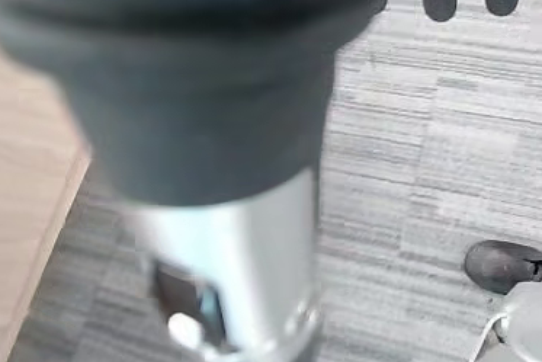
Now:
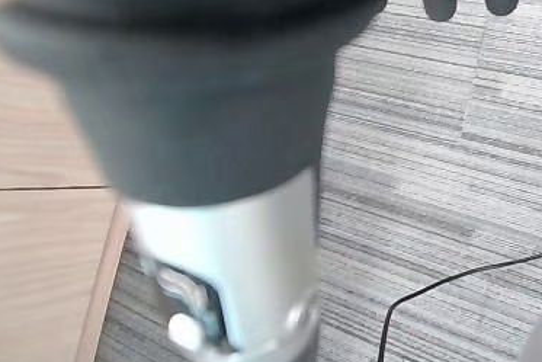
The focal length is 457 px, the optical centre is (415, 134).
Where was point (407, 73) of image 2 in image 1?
[347, 187]
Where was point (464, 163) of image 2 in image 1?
[404, 280]
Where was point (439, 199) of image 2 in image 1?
[379, 319]
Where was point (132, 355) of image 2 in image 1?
out of view
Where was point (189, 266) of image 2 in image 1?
on the gripper
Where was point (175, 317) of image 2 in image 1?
on the gripper
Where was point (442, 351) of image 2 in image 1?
out of view
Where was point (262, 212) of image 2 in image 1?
on the gripper
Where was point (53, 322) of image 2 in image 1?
out of view
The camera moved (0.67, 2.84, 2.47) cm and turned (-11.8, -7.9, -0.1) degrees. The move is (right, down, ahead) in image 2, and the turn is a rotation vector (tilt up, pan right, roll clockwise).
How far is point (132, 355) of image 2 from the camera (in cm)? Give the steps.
In image 1: out of view, so can't triangulate
Depth ≈ 84.1 cm
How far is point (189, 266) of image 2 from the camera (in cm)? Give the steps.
In image 1: it moves with the camera, so can't triangulate
Depth ≈ 7.5 cm
